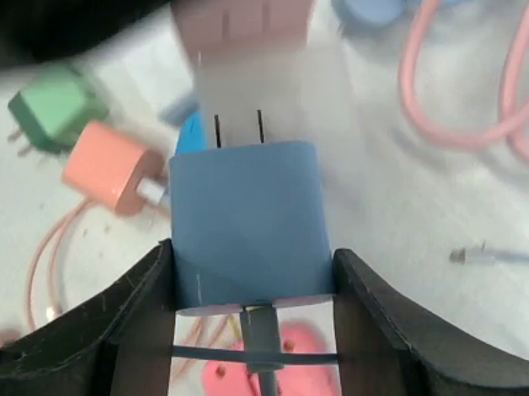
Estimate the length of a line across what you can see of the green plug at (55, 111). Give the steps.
Actual size ≈ 4.8 cm
Edge pixels: (26, 136), (88, 83)
Apparent size = √((88 - 26)² + (136 - 83)²) = 82 px
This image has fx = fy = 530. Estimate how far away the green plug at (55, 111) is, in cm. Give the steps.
Distance = focal length × actual size / apparent size = 530 × 4.8 / 82 = 31.0 cm
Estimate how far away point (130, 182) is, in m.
0.289
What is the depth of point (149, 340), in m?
0.105
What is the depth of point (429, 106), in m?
0.277
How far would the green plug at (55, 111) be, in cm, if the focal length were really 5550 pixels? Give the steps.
Distance = focal length × actual size / apparent size = 5550 × 4.8 / 82 = 324.9 cm
